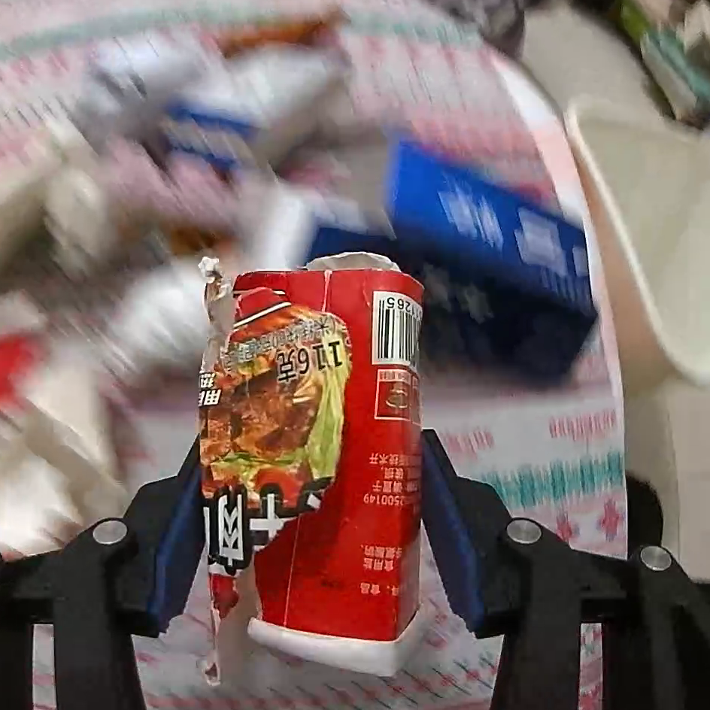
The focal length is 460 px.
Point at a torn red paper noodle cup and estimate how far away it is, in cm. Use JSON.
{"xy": [308, 403], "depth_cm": 9.2}
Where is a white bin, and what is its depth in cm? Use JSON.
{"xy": [701, 308], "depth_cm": 35.5}
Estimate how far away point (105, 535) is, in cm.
7.2
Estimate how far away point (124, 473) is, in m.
0.17
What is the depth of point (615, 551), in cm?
17.4
